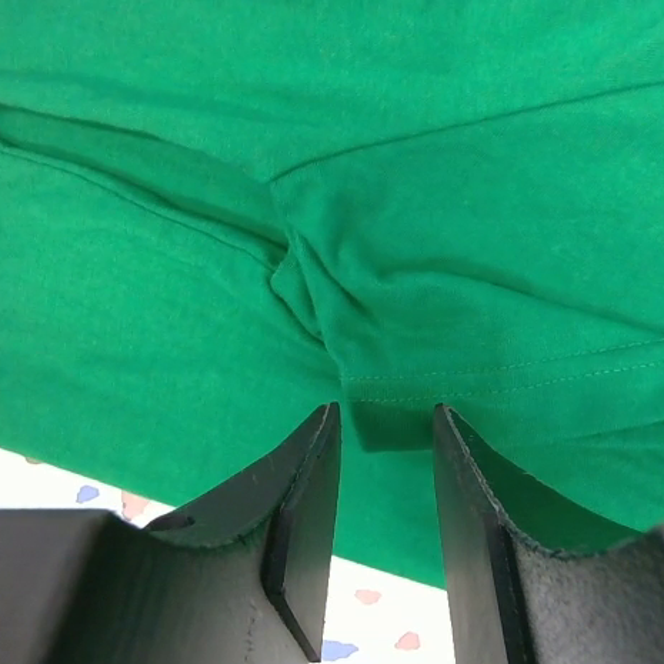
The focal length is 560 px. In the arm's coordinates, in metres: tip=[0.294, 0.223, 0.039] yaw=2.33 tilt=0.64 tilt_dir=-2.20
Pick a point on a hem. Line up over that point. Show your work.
Hem: pixel (386, 417)
Going straight down, the gripper lands at: (389, 407)
Error right in the image ~ -0.002 m
Error up in the image ~ -0.004 m
Image right, in the arm's axes = (cos(yaw), sin(yaw)) = (cos(2.33), sin(2.33)) = (-0.688, 0.725)
Image up, in the arm's axes = (-sin(yaw), cos(yaw)) = (-0.725, -0.688)
Move = error right * image right + error up * image up = -0.002 * (-0.688, 0.725) + (-0.004) * (-0.725, -0.688) = (0.004, 0.001) m
New position = tip + move = (0.294, 0.223) + (0.004, 0.001) = (0.298, 0.224) m
Length of the move = sqrt(0.004**2 + 0.001**2) = 0.004 m
Lined up before moving (within 0.02 m)? 0.004 < 0.02, so yes
